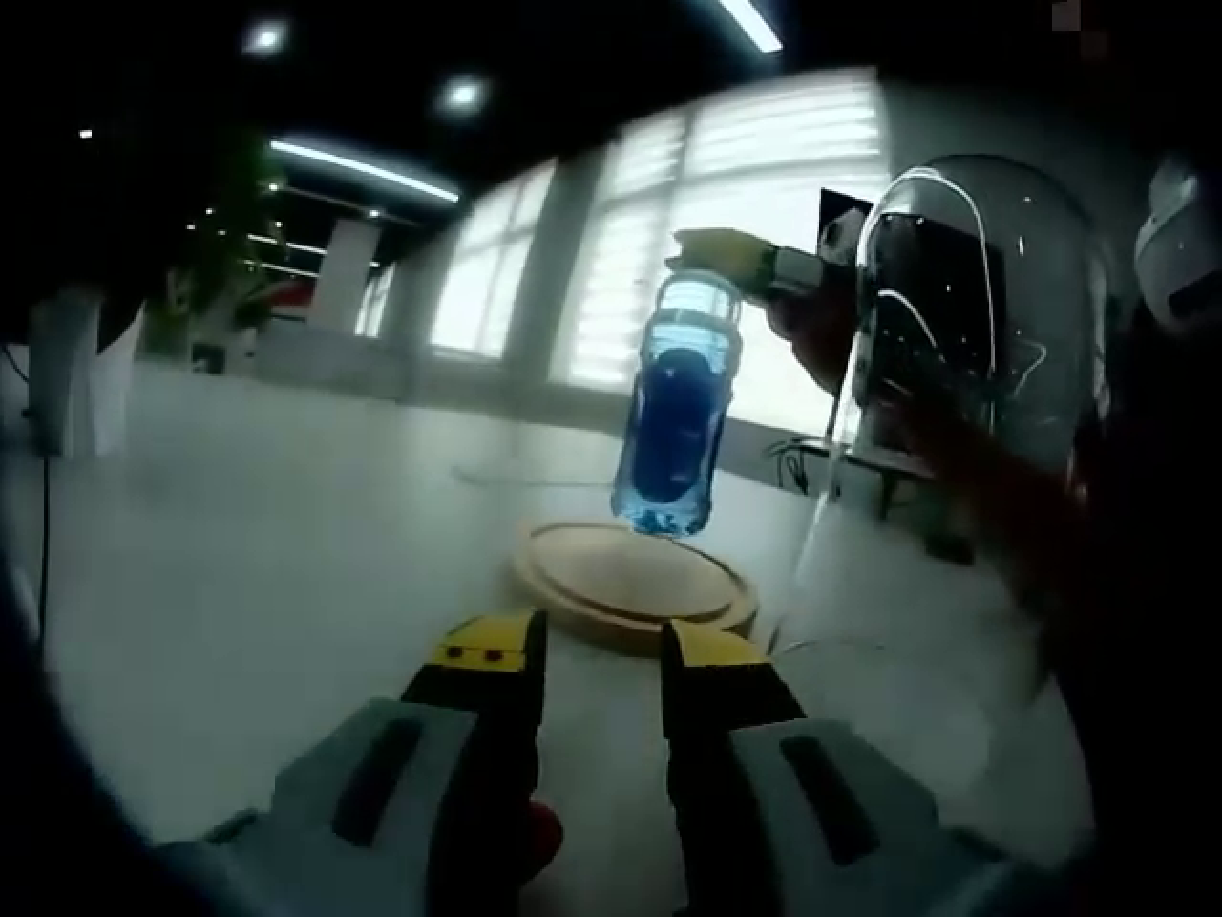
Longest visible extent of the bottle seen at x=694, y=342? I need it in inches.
6.9
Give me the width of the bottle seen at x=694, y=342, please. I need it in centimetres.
6.2
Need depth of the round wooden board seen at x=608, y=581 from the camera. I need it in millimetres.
230
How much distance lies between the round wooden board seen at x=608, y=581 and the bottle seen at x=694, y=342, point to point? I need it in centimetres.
15.5
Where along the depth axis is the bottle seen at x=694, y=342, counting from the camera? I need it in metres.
0.246
